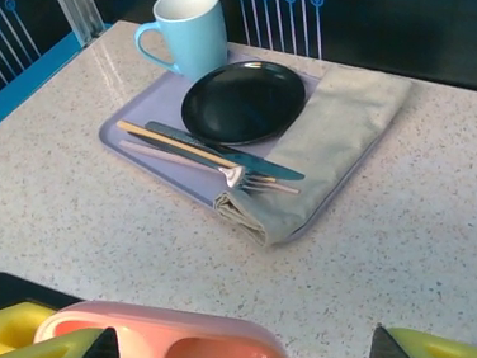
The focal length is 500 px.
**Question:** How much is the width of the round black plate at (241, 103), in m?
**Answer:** The round black plate at (241, 103): about 0.150 m.

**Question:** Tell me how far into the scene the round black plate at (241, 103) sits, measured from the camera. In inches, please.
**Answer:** 23.7 in from the camera.

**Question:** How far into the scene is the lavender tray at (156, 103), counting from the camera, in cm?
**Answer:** About 65.2 cm from the camera.

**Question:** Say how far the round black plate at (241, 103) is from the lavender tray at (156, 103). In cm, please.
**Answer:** My estimate is 12.1 cm.

